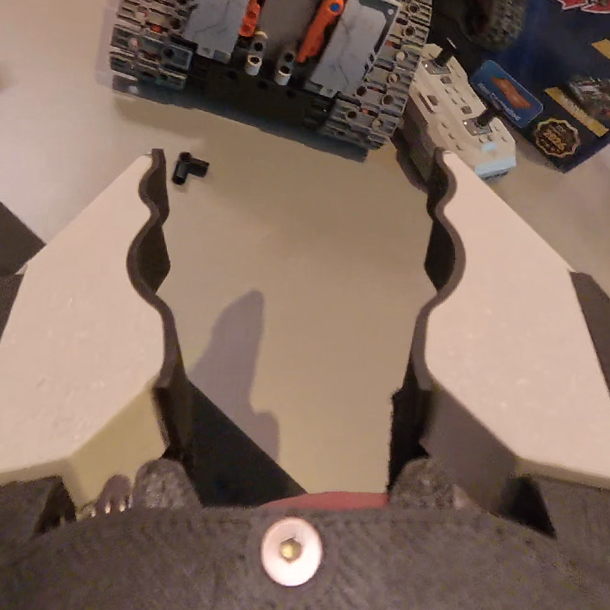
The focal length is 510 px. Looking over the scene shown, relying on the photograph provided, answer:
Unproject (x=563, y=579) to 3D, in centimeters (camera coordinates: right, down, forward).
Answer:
(2.4, 2.4, 5.4)

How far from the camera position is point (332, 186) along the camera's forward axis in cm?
27.9

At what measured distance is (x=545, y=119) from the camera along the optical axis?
1.125ft

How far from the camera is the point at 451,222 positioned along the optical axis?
10.1 centimetres

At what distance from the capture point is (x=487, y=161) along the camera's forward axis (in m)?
0.28

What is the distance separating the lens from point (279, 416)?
223mm

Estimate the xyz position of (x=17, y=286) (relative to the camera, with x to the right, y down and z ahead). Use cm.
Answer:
(-4.8, -0.4, 8.6)

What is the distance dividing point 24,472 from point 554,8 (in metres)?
0.36

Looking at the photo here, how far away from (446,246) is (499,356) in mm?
30

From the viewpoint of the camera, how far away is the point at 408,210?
0.962 feet

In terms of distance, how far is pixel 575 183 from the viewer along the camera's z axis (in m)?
0.36

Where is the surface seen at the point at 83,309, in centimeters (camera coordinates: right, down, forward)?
(-3.5, -0.1, 8.2)

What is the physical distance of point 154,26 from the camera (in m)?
0.22

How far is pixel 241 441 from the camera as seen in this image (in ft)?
0.66
